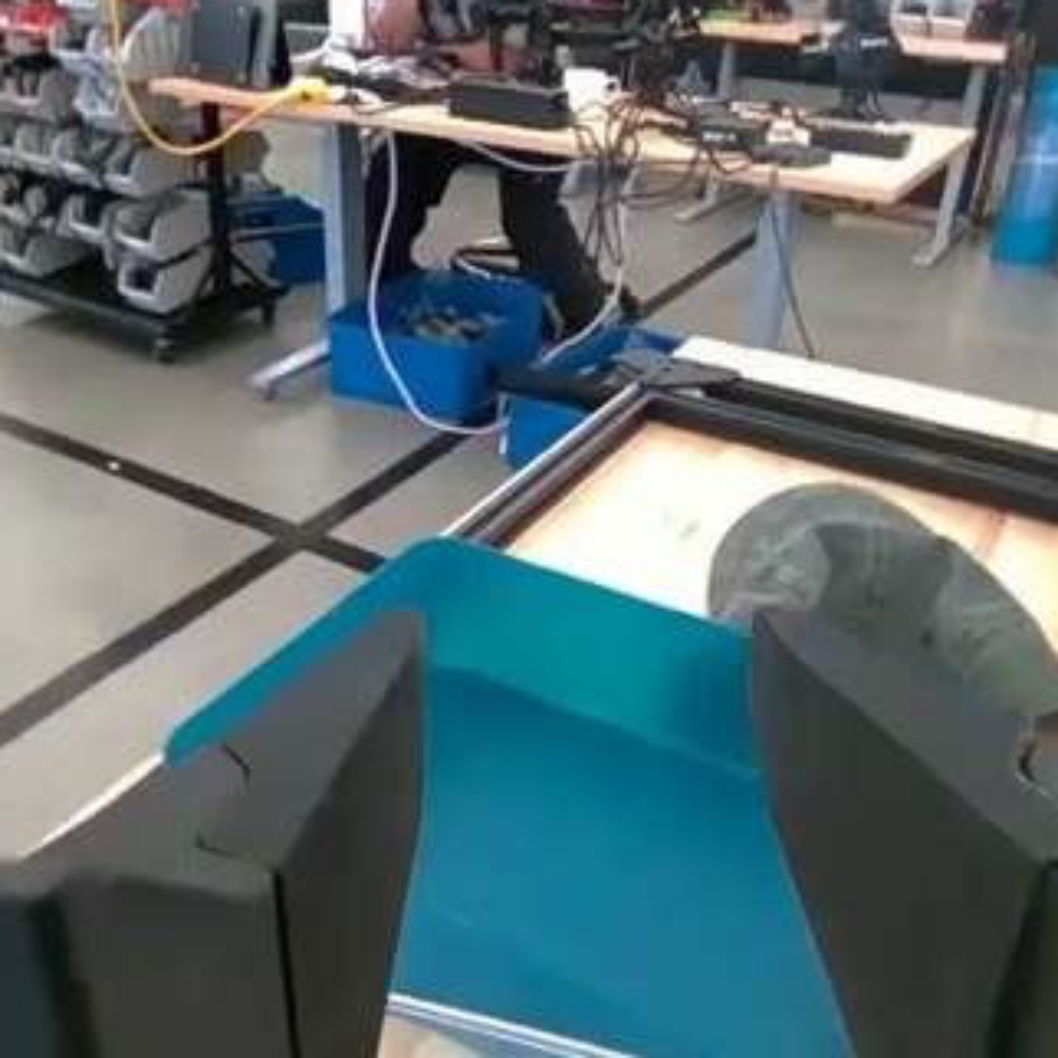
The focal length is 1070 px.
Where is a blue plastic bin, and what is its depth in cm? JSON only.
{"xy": [274, 218], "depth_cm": 339.6}
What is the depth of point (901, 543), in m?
0.533
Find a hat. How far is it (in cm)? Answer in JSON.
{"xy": [829, 550], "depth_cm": 53.2}
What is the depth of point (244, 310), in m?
3.306
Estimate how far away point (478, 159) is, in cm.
287.1
